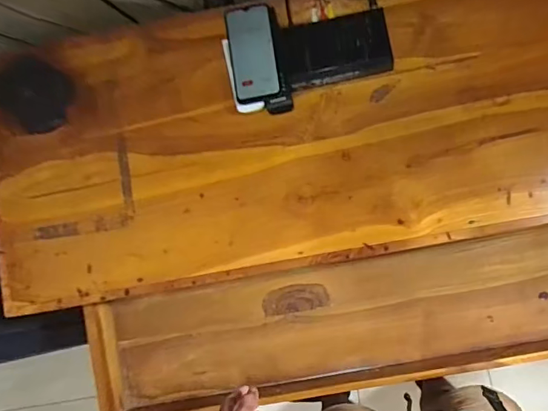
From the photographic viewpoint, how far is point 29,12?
2.854ft

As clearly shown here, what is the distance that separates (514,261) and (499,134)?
0.781ft

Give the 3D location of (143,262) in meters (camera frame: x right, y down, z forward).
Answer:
(-0.207, 0.094, 0.780)

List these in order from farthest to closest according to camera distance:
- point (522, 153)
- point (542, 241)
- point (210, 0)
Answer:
point (210, 0), point (542, 241), point (522, 153)

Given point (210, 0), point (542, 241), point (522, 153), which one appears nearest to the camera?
point (522, 153)

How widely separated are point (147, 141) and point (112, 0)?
252mm

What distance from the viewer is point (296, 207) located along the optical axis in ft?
2.39

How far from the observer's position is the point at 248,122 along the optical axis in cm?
75.7

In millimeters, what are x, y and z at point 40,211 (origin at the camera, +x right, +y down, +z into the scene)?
(-376, 11, 819)

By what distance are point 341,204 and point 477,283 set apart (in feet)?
0.97

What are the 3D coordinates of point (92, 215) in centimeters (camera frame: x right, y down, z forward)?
(-29.2, 1.8, 80.8)

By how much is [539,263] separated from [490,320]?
0.14 m

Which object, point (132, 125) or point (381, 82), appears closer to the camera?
point (381, 82)

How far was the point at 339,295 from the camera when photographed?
81.7 cm

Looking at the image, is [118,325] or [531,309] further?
[118,325]

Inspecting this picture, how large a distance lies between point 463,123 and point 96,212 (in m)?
0.62

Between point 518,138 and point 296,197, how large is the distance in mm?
364

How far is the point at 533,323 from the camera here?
2.458 feet

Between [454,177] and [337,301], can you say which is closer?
[454,177]

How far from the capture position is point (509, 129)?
0.66 meters

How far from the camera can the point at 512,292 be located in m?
0.75

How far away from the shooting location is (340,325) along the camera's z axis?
0.83 metres

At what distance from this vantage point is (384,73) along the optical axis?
71.0cm
